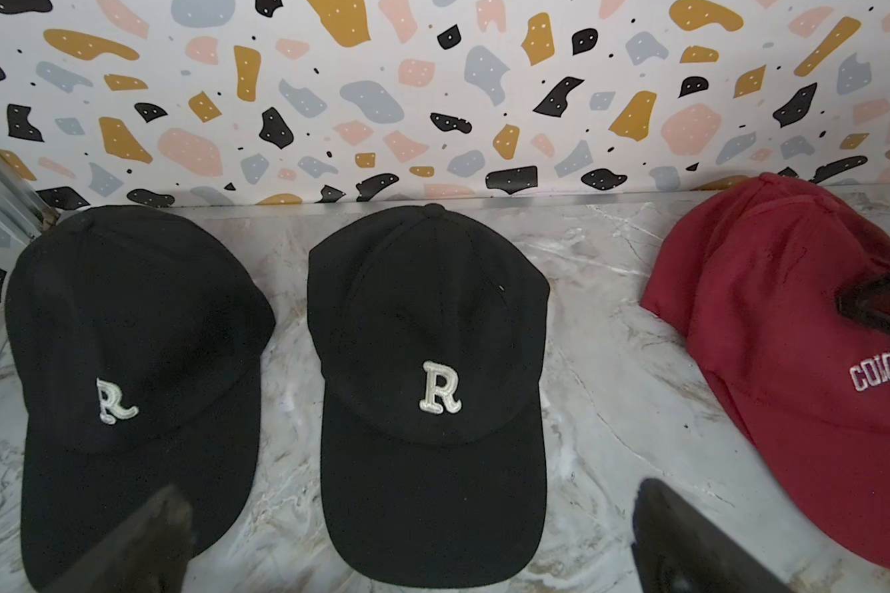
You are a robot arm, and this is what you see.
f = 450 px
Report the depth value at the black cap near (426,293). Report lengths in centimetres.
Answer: 29.8 centimetres
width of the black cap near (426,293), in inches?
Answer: 6.5 inches
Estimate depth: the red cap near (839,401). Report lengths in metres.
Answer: 0.299 metres
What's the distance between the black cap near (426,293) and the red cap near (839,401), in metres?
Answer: 0.286 metres
